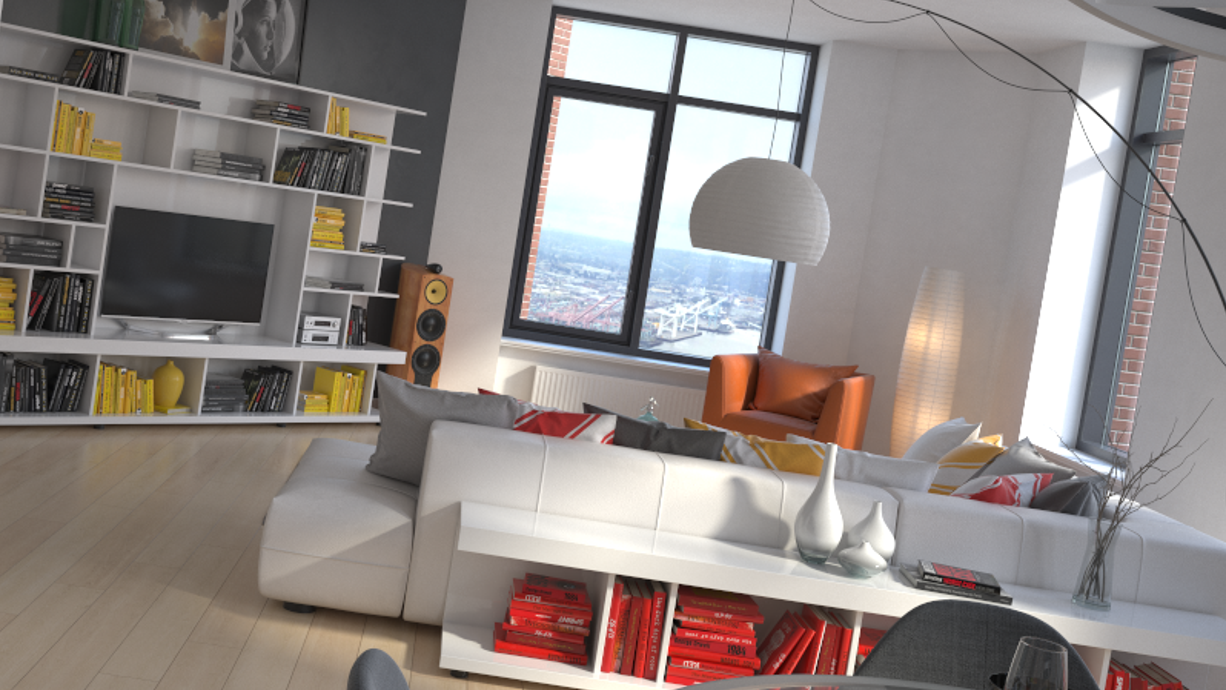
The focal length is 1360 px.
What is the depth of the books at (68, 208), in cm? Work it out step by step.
Opposite edges: (43, 208), (94, 212)
Real size ≈ 27.7 cm
Apparent size = √((94 − 43)² + (212 − 208)²) = 51 px
Distance = focal length × real size / apparent size = 1360 × 27.7 / 51 = 738.7 cm
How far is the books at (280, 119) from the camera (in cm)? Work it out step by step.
Opposite edges: (253, 116), (309, 123)
Real size ≈ 34.2 cm
Apparent size = √((309 − 253)² + (123 − 116)²) = 56 px
Distance = focal length × real size / apparent size = 1360 × 34.2 / 56 = 830.6 cm
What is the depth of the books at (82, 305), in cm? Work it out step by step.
Opposite edges: (81, 276), (79, 332)
Real size ≈ 30.4 cm
Apparent size = √((81 − 79)² + (332 − 276)²) = 56 px
Distance = focal length × real size / apparent size = 1360 × 30.4 / 56 = 738.3 cm
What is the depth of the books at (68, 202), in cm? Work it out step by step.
Opposite edges: (43, 201), (94, 205)
Real size ≈ 27.4 cm
Apparent size = √((94 − 43)² + (205 − 201)²) = 51 px
Distance = focal length × real size / apparent size = 1360 × 27.4 / 51 = 730.7 cm
